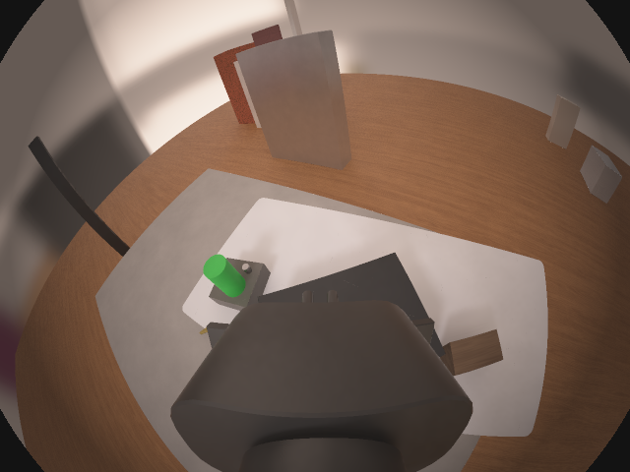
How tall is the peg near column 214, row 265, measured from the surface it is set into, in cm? 6 cm
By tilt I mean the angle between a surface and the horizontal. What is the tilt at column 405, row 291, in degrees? 0 deg
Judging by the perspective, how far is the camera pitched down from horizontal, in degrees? 50 deg
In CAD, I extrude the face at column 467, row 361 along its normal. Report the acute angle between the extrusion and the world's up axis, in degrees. 0 deg
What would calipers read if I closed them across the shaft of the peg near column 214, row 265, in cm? 4 cm
